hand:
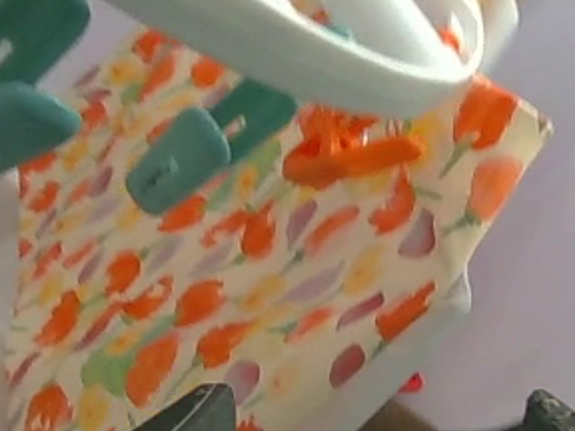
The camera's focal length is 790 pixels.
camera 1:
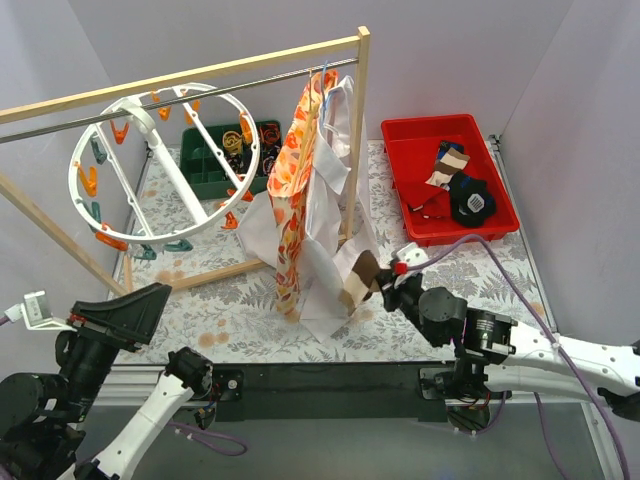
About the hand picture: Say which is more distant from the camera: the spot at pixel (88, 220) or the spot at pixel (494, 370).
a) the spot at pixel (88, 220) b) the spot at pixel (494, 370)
b) the spot at pixel (494, 370)
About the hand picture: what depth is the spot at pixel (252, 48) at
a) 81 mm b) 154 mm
b) 154 mm
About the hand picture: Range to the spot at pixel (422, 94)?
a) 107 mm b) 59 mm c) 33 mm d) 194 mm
d) 194 mm
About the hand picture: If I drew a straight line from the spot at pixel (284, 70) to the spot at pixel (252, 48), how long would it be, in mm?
11 mm
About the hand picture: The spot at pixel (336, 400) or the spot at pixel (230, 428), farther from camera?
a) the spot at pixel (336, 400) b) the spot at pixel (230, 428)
a) the spot at pixel (336, 400)
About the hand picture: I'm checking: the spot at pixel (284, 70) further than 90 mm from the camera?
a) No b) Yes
b) Yes
